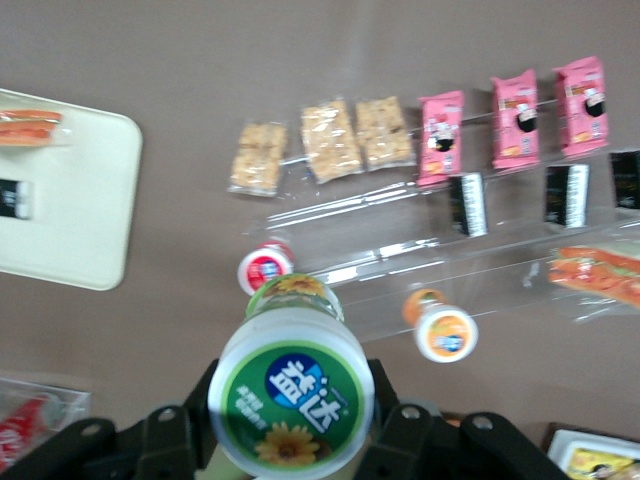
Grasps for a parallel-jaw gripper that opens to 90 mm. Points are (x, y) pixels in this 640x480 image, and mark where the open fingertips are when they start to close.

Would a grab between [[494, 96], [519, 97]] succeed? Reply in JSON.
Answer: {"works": false, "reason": "too_narrow"}

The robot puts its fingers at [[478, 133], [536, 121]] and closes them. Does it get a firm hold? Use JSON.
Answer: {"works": true}

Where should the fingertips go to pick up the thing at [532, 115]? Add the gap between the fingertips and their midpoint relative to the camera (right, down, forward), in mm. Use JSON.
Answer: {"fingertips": [[476, 129], [538, 124]], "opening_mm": 89, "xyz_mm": [257, -159, 536]}

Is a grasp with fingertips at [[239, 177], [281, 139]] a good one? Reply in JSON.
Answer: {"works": false, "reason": "too_narrow"}

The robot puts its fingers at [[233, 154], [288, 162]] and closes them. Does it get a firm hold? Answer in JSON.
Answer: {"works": true}

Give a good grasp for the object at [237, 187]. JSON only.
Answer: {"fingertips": [[234, 155], [287, 166]]}

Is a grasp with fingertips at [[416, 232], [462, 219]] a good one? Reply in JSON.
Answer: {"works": false, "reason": "finger_hits_object"}

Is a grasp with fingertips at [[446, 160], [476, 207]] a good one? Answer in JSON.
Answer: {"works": false, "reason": "finger_hits_object"}

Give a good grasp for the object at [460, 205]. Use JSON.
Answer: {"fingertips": [[440, 210], [488, 199]]}

